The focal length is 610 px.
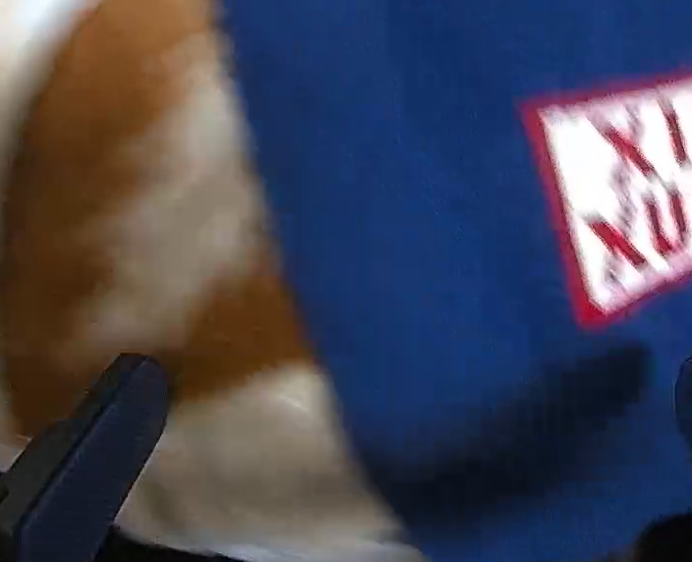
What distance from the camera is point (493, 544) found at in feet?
0.415

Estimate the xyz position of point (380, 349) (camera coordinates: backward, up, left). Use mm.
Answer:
(-115, -13, -6)

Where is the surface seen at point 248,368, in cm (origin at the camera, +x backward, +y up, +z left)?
(-11.9, -1.8, 1.9)

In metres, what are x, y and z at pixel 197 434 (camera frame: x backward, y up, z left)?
(-0.123, -0.033, 0.032)

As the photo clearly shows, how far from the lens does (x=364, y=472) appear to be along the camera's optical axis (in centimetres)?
12.0

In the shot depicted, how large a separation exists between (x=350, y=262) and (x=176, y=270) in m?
0.035

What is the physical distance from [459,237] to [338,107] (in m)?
0.035

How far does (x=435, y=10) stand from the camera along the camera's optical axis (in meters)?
0.118

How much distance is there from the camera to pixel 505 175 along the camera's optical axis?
0.378 feet

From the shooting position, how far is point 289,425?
0.121 metres

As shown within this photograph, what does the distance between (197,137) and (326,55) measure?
31 millimetres

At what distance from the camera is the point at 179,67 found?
118 mm

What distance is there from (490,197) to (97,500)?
90 mm

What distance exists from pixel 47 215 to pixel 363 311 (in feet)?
0.224

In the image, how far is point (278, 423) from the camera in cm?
12.1

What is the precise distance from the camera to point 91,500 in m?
0.086

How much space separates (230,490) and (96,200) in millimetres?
68

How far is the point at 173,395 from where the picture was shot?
0.394 feet
